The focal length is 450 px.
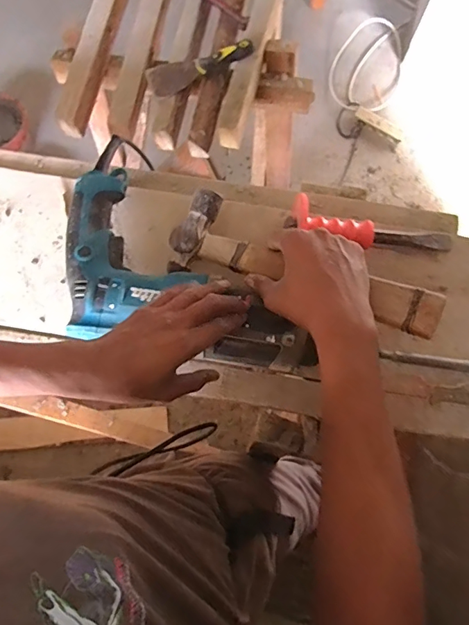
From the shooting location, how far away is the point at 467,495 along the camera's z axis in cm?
104.5

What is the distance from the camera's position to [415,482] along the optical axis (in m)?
1.284

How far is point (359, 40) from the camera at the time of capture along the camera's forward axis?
173.7 cm

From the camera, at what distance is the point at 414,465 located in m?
1.323

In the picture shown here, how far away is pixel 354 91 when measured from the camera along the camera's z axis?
170.9 cm

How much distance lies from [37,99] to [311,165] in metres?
0.992

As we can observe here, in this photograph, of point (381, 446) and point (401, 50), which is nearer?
point (381, 446)

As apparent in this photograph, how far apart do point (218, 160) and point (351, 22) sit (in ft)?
2.580

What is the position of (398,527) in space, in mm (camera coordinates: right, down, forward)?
(115, 151, 317)

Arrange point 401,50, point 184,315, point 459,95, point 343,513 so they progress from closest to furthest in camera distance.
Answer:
point 343,513, point 184,315, point 459,95, point 401,50

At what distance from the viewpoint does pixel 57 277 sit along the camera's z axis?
0.560 meters

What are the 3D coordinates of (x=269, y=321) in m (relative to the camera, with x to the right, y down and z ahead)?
(0.036, 0.009, 0.468)

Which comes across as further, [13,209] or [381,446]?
[13,209]

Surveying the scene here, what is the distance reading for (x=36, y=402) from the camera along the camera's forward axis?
0.682 m

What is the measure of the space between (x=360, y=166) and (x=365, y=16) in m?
0.635

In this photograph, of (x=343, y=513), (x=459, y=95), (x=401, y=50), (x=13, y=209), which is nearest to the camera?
(x=343, y=513)

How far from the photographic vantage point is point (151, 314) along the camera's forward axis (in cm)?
42.4

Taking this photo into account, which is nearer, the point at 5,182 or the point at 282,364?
the point at 282,364

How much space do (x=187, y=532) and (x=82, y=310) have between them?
9.63 inches

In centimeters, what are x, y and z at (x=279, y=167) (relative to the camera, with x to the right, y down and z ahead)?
(10.9, -35.0, 109.2)

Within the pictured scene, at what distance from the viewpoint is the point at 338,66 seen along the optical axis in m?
1.721

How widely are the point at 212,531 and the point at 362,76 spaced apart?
1767 mm

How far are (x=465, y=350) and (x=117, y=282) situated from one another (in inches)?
16.05
